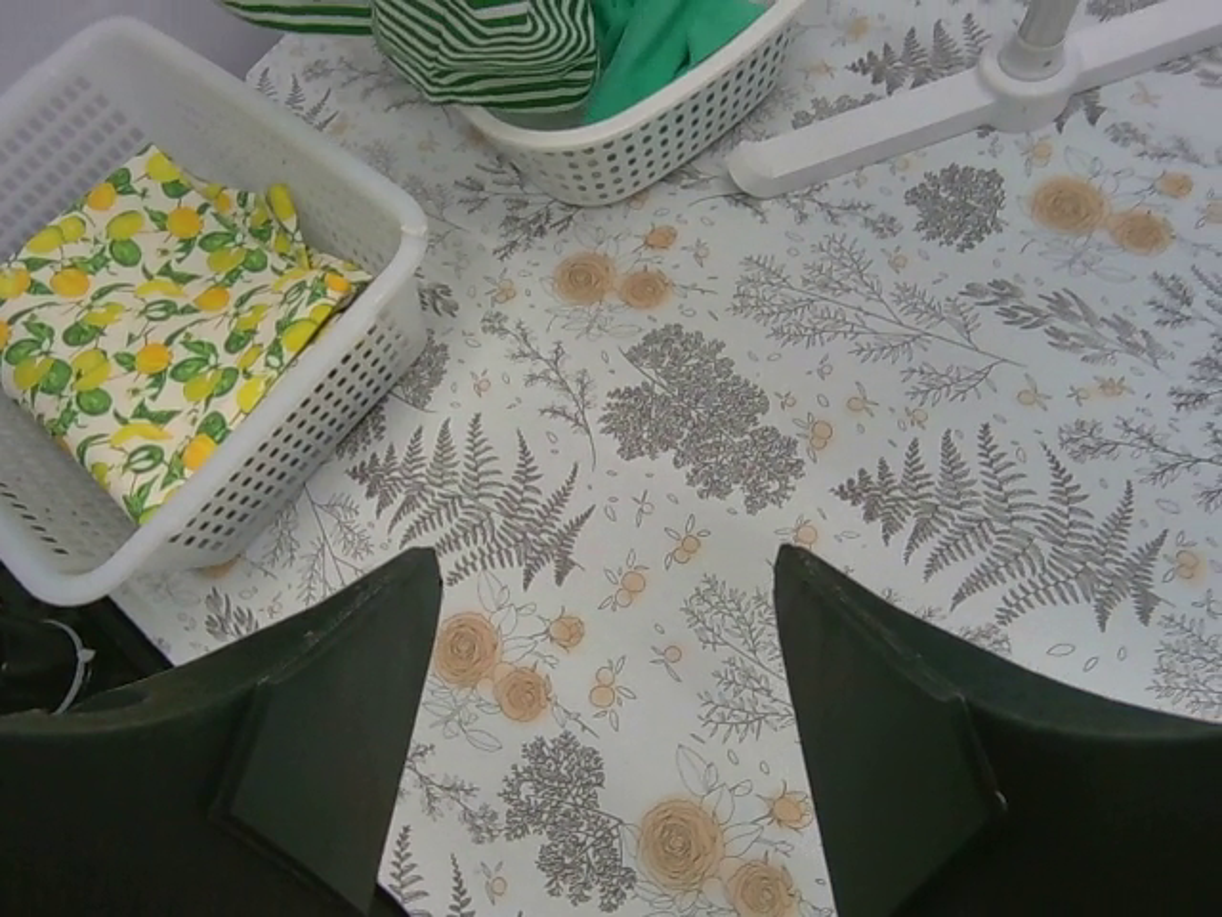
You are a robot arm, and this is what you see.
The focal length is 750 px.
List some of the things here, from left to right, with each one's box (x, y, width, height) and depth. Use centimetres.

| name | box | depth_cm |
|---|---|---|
| white plastic basket | [0, 17, 426, 589] | 51.6 |
| lemon print cloth | [0, 147, 369, 375] | 46.1 |
| green striped cloth | [220, 0, 380, 111] | 36.7 |
| white plastic basket | [458, 0, 348, 206] | 43.5 |
| green cloth | [584, 0, 182, 124] | 43.1 |
| white metal stand | [727, 0, 495, 197] | 43.5 |

